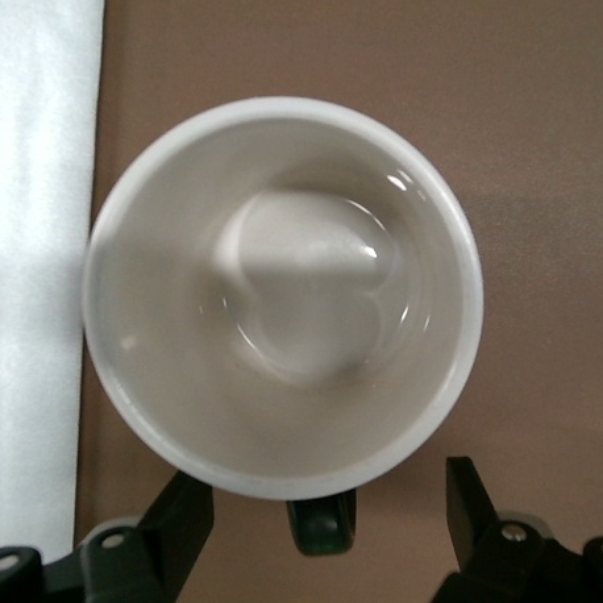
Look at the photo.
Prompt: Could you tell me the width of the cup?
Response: Maybe 9.7 centimeters.

